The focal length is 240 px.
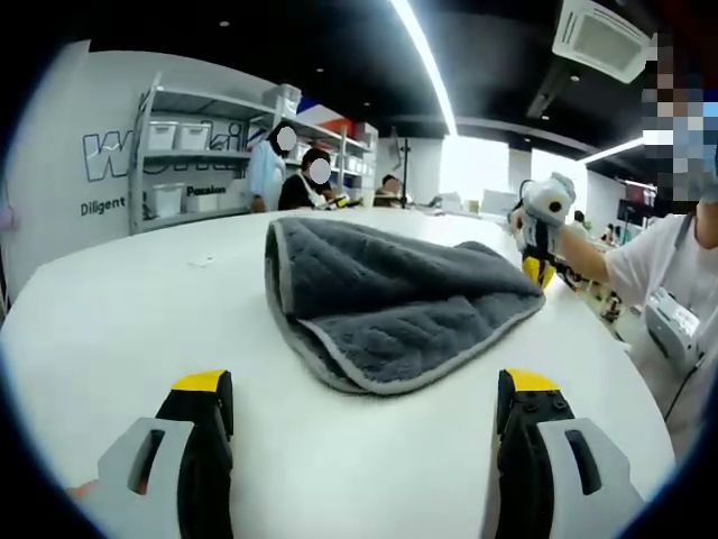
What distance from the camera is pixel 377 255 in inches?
7.26

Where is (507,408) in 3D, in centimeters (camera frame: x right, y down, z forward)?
(6.4, 6.1, 7.8)

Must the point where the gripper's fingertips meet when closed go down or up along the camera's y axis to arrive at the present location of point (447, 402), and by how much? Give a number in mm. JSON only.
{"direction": "down", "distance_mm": 26}

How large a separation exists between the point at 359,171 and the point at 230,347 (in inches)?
180.14

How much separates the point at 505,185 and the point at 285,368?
618.5cm

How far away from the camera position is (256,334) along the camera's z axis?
0.556ft

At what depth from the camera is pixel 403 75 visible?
2786mm

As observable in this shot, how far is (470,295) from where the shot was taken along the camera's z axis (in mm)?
211

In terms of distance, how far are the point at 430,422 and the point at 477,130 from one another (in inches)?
250.25

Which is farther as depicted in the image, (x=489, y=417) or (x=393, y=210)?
(x=393, y=210)

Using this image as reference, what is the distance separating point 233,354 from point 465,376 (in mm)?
159

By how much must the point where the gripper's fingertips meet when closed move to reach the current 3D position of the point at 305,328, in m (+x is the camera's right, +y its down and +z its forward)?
(-0.039, -0.009, 0.040)

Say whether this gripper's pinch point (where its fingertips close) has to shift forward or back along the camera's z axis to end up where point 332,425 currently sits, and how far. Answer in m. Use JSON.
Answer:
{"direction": "back", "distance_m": 0.024}

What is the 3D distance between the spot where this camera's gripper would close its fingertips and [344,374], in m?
0.014

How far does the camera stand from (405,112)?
4.438 meters

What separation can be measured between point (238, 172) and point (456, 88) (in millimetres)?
3735

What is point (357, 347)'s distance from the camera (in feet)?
0.470

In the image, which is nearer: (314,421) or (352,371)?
(314,421)

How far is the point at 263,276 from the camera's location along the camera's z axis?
0.287 meters

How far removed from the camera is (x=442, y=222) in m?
1.109

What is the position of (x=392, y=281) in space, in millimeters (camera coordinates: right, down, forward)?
(22, 9, 185)

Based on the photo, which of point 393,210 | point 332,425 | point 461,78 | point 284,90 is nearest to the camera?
point 332,425

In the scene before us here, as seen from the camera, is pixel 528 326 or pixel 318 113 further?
pixel 318 113

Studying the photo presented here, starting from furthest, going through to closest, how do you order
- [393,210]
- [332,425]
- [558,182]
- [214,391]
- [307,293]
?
[393,210] > [558,182] > [307,293] > [332,425] > [214,391]

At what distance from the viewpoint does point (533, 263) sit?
11.08 inches

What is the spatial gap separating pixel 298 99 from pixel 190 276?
3.113 meters

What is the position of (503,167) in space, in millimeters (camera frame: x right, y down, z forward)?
(3402, -2485, 4698)
